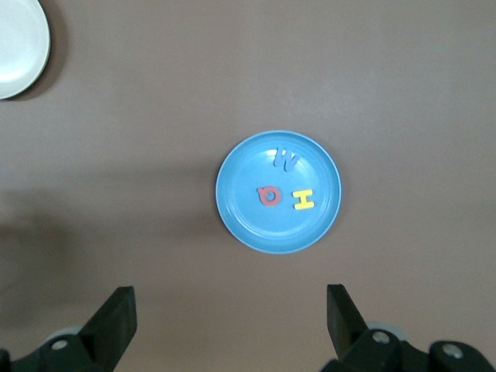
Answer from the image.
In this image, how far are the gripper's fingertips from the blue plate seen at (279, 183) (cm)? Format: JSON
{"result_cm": 37.3}

